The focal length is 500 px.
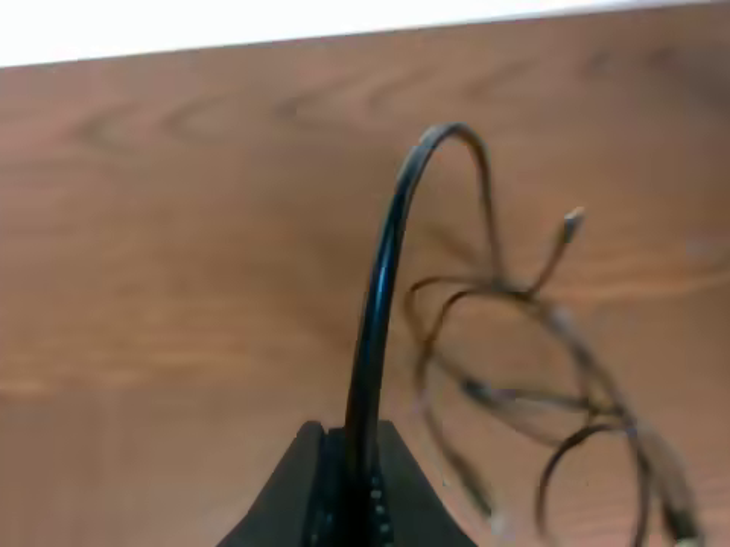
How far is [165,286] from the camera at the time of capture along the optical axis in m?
0.421

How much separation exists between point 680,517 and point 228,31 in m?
0.598

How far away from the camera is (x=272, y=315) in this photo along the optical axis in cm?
41.7

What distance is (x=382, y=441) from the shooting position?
83 mm

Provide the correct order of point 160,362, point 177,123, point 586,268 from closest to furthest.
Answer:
point 160,362
point 586,268
point 177,123

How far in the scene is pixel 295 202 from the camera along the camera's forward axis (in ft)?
1.508

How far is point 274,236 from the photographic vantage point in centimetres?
44.5

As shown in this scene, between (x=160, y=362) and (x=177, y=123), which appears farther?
(x=177, y=123)

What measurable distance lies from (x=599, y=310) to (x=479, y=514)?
20.2 centimetres

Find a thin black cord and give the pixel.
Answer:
[382, 260]

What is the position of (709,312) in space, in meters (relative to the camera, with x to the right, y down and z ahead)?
(0.304, 0.034, 0.443)

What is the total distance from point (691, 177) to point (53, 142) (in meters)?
0.629

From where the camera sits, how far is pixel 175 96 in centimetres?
49.8

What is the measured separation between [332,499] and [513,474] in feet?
1.149

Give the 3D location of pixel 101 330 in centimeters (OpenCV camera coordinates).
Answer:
(-22.0, 4.7, 40.2)

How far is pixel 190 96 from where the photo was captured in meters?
0.499

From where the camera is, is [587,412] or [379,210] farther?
[379,210]

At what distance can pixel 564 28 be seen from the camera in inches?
22.29
